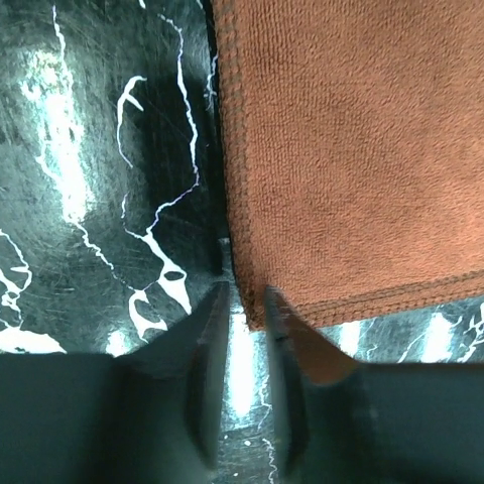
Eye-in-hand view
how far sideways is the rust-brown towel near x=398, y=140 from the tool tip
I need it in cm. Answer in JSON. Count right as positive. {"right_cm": 5.4}
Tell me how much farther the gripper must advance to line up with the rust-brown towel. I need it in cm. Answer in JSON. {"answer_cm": 3.6}
